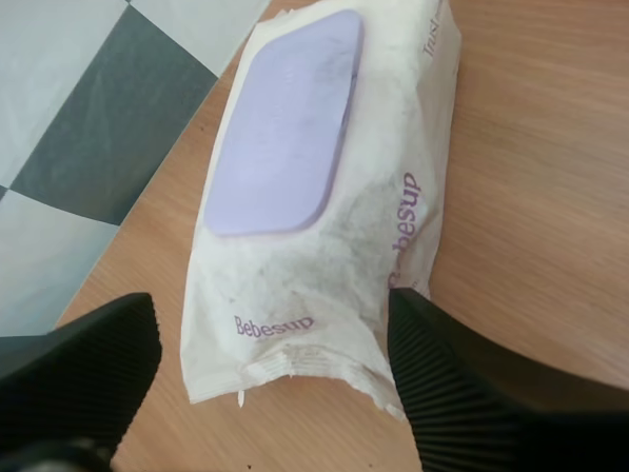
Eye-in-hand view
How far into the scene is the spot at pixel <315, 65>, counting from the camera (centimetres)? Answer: 17.6 cm
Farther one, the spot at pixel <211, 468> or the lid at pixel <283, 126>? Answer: the spot at pixel <211, 468>
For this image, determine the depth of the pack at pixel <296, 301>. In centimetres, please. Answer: 15.1 cm
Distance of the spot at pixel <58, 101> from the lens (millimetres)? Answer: 289 mm
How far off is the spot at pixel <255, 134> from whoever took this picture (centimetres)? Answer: 18.2 cm
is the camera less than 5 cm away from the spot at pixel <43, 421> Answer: no
